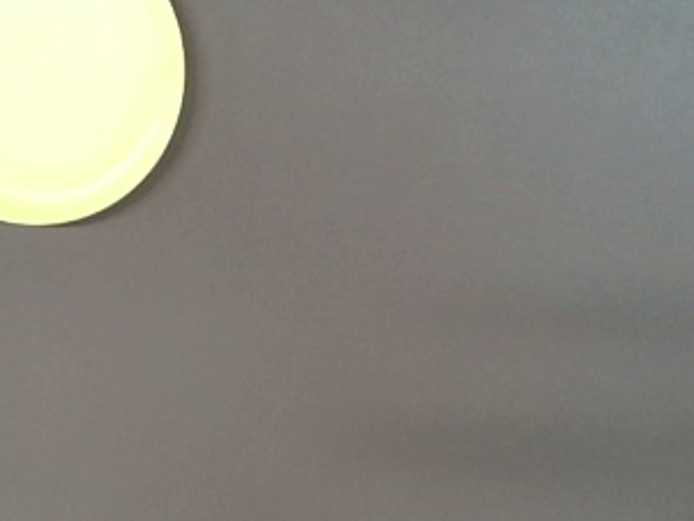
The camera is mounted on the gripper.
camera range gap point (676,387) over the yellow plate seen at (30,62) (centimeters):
9.8
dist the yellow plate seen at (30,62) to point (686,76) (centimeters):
39.7
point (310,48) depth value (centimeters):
54.4
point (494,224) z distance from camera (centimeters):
58.0
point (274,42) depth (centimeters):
54.0
